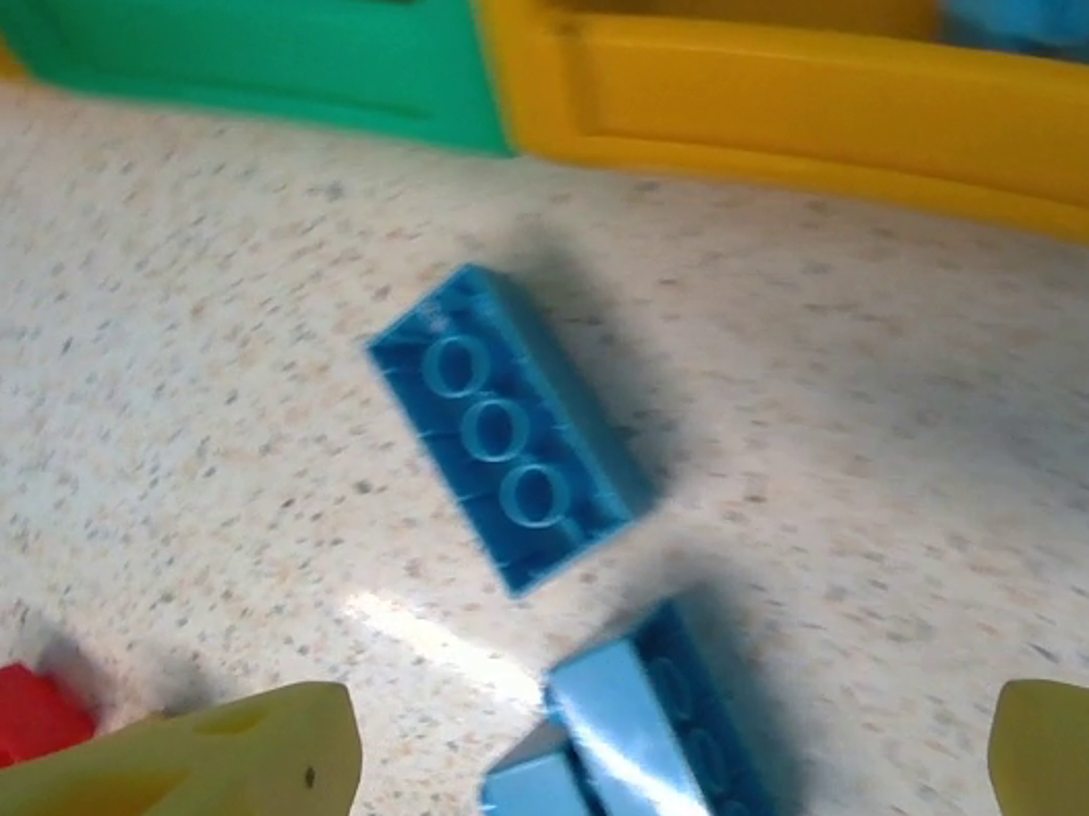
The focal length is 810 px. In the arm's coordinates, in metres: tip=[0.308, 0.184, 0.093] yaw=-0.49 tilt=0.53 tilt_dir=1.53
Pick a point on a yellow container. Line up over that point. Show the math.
Yellow container: at (760, 48)
Spot straight below the gripper: (768, 584)
Offset right in the image ≈ 0.007 m
Offset up in the image ≈ 0.093 m
Image right, in the arm's axes = (cos(yaw), sin(yaw)) = (cos(-0.49), sin(-0.49)) = (0.882, -0.471)
Image up, in the arm's axes = (-sin(yaw), cos(yaw)) = (0.471, 0.882)
Move = offset right × image right + offset up × image up = 0.007 × (0.882, -0.471) + 0.093 × (0.471, 0.882) = (0.050, 0.079) m
New position = tip + move = (0.308, 0.184) + (0.050, 0.079) = (0.358, 0.263) m
Length of the move = √(0.050² + 0.079²) = 0.093 m
Lined up before moving (within 0.02 m)? 0.093 ≥ 0.02, so no
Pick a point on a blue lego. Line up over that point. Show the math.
Blue lego: at (543, 475)
Spot straight below the gripper: (768, 584)
Offset right in the image ≈ -0.044 m
Offset up in the image ≈ 0.024 m
Image right, in the arm's axes = (cos(yaw), sin(yaw)) = (cos(-0.49), sin(-0.49)) = (0.882, -0.471)
Image up, in the arm's axes = (-sin(yaw), cos(yaw)) = (0.471, 0.882)
Move = offset right × image right + offset up × image up = -0.044 × (0.882, -0.471) + 0.024 × (0.471, 0.882) = (-0.028, 0.042) m
New position = tip + move = (0.308, 0.184) + (-0.028, 0.042) = (0.280, 0.226) m
Length of the move = √((-0.028)² + 0.042²) = 0.050 m
Lined up before moving (within 0.02 m)? 0.050 ≥ 0.02, so no
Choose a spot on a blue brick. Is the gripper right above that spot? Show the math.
Blue brick: at (640, 707)
Spot straight below the gripper: (768, 584)
Offset right in the image ≈ -0.020 m
Offset up in the image ≈ -0.018 m
Image right, in the arm's axes = (cos(yaw), sin(yaw)) = (cos(-0.49), sin(-0.49)) = (0.882, -0.471)
Image up, in the arm's axes = (-sin(yaw), cos(yaw)) = (0.471, 0.882)
Move = offset right × image right + offset up × image up = -0.020 × (0.882, -0.471) + (-0.018) × (0.471, 0.882) = (-0.026, -0.006) m
New position = tip + move = (0.308, 0.184) + (-0.026, -0.006) = (0.282, 0.178) m
Length of the move = √((-0.026)² + (-0.006)²) = 0.027 m
Lined up (within 0.02 m)? 0.027 ≥ 0.02, so no
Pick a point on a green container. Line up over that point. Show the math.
Green container: at (139, 7)
Spot straight below the gripper: (768, 584)
Offset right in the image ≈ -0.117 m
Offset up in the image ≈ 0.120 m
Image right, in the arm's axes = (cos(yaw), sin(yaw)) = (cos(-0.49), sin(-0.49)) = (0.882, -0.471)
Image up, in the arm's axes = (-sin(yaw), cos(yaw)) = (0.471, 0.882)
Move = offset right × image right + offset up × image up = -0.117 × (0.882, -0.471) + 0.120 × (0.471, 0.882) = (-0.047, 0.161) m
New position = tip + move = (0.308, 0.184) + (-0.047, 0.161) = (0.261, 0.345) m
Length of the move = √((-0.047)² + 0.161²) = 0.168 m
Lined up before moving (within 0.02 m)? 0.168 ≥ 0.02, so no
